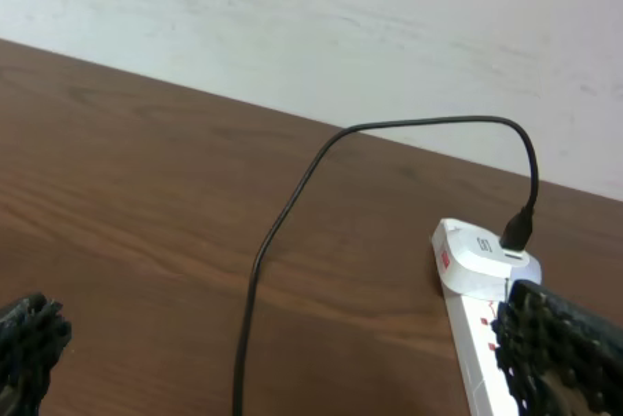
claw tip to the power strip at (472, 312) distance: 10.9 inches
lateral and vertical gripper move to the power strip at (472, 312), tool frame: right 5.7 inches / down 6.2 inches
